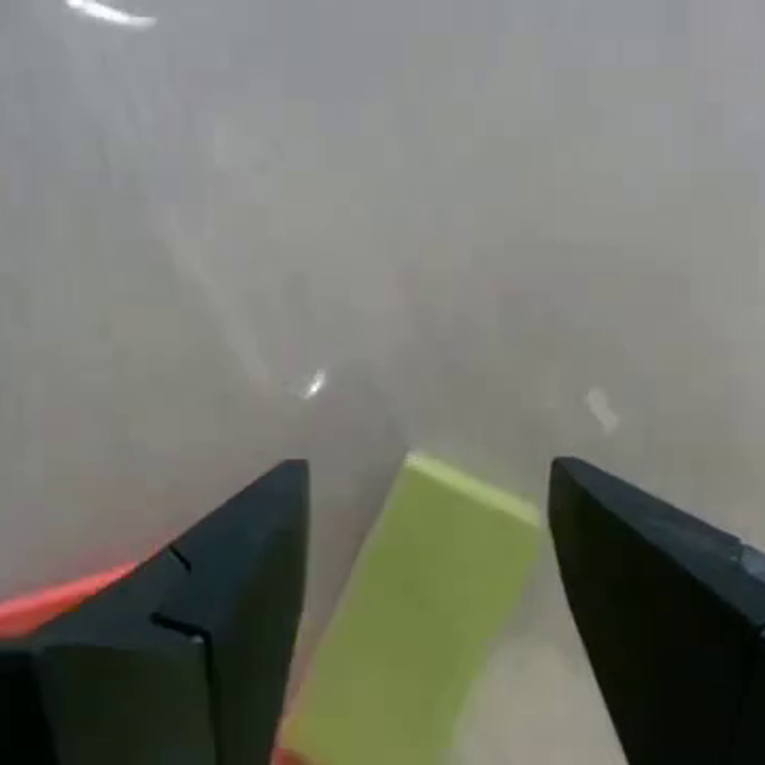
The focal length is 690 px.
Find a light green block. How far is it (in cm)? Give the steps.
Position in the image: (426, 606)
Opposite edges: (342, 600), (483, 665)
Size in the image = √((483 − 342)² + (665 − 600)²) = 155 px
True size ≈ 3.1 cm
Distance from the camera = focal length × true size / size in the image = 690 × 3.1 / 155 = 13.8 cm
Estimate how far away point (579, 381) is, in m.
0.143
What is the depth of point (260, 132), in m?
0.149
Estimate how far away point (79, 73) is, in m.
0.152
